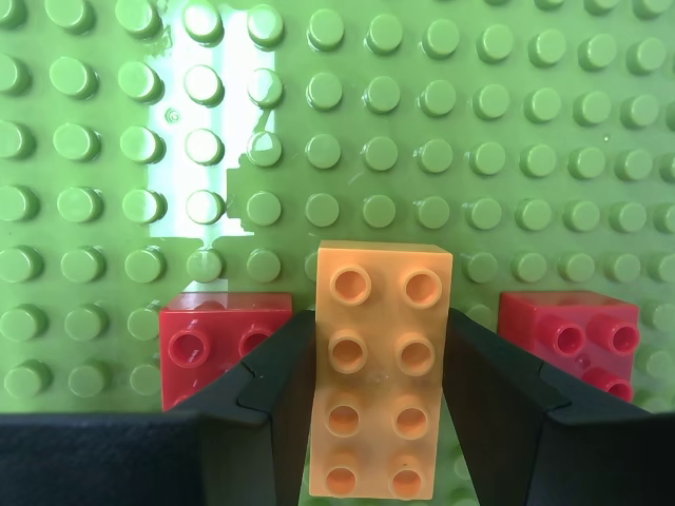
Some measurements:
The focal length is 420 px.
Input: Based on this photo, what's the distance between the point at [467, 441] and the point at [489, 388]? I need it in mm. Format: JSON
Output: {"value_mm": 18}
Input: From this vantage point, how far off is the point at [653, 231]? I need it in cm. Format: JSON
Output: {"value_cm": 13.4}
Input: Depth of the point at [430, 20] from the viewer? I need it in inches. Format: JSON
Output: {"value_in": 4.6}
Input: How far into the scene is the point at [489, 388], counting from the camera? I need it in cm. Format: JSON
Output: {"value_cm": 7.5}
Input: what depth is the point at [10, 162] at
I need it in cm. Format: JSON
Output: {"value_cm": 10.8}
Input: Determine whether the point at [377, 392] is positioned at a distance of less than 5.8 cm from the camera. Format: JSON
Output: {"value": false}
